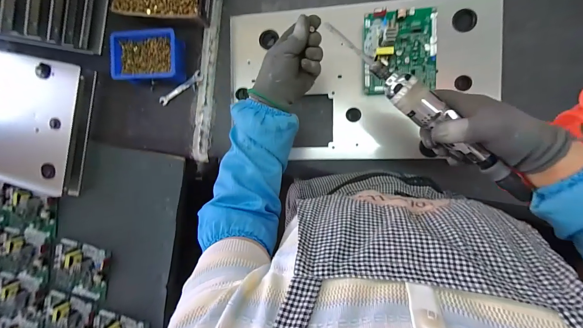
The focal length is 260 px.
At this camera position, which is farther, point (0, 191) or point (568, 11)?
point (0, 191)

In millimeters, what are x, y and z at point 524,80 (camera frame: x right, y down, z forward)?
(448, -160, 502)

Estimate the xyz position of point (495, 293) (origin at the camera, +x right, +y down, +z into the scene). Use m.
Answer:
(0.153, 0.097, 0.196)

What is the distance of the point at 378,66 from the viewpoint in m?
0.338

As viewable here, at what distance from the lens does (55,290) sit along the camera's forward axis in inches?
27.00

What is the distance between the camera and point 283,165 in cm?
42.3

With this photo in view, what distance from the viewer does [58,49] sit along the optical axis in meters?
0.591

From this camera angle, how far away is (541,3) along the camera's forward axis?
48.8 centimetres

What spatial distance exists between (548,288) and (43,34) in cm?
85.0

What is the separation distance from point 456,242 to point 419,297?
0.218 ft

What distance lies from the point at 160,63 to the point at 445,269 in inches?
24.92

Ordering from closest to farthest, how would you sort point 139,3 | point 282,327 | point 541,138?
point 282,327
point 541,138
point 139,3

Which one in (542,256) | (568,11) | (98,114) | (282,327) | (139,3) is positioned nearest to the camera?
(282,327)

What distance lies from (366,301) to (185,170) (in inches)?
20.73

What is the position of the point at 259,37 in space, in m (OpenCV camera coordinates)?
(-0.068, -0.268, 0.554)

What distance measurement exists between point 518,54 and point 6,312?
1384 mm

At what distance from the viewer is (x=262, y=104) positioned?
15.45 inches

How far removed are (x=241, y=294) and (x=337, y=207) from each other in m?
0.129

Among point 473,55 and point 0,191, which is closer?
point 473,55

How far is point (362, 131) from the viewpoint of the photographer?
52.6cm

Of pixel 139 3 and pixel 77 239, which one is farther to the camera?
pixel 77 239

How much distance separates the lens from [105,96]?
62.5cm

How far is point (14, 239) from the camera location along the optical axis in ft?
2.201
